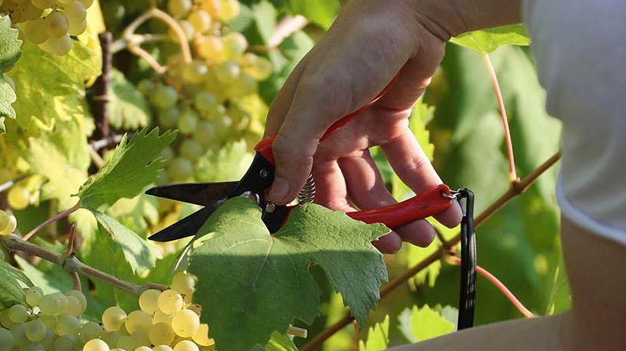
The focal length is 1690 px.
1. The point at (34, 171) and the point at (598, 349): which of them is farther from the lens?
the point at (34, 171)
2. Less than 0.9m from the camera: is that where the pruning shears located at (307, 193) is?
no
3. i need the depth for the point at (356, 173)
about 1.24m
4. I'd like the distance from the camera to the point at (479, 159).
about 1.50m
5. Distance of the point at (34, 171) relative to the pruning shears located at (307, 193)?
about 0.20m
